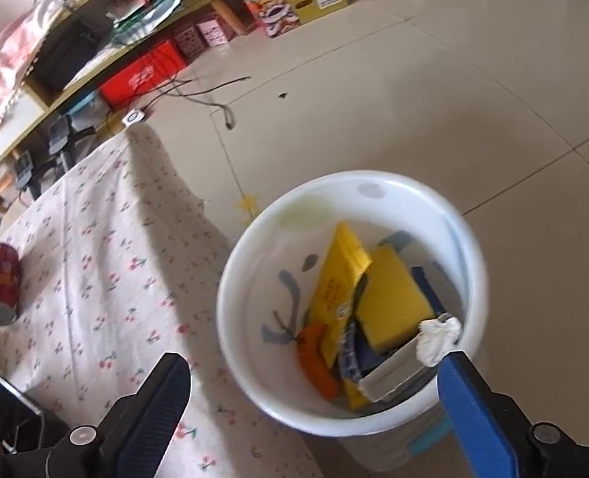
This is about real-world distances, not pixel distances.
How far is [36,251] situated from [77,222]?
0.075m

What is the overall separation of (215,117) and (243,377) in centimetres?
79.4

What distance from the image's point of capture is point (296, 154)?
75.1cm

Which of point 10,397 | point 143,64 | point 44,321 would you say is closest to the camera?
point 10,397

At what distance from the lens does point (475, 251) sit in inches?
8.59

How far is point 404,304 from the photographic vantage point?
1.029ft

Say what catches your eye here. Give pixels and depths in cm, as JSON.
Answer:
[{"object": "white trash bin", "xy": [468, 248], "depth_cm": 22.1}]

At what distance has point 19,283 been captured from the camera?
0.362 meters

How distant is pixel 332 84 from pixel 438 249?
2.156ft

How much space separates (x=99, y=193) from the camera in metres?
0.377

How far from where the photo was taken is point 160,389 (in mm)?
90

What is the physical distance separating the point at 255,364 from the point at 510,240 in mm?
453

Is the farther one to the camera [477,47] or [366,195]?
[477,47]

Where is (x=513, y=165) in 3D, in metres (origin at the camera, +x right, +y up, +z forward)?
(0.382, 0.134, 0.581)

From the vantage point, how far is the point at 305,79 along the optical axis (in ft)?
2.861

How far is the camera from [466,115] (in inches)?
26.20

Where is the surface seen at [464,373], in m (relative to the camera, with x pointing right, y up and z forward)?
(0.046, -0.037, 0.092)

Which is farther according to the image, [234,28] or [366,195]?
[234,28]
